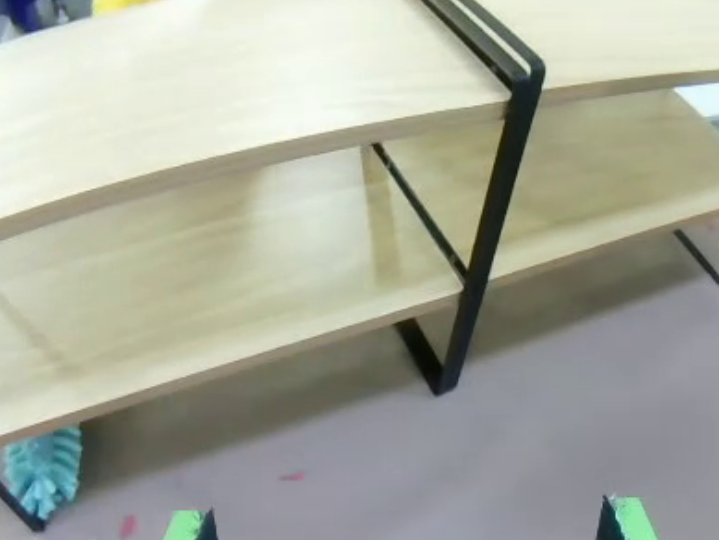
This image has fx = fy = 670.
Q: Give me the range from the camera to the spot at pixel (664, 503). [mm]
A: 572
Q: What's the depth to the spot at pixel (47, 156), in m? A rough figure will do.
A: 0.33
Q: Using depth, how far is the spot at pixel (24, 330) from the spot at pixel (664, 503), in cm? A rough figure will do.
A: 59
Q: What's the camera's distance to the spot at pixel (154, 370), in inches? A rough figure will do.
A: 18
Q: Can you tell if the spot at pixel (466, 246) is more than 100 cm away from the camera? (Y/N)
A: N
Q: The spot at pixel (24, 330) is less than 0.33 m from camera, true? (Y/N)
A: N
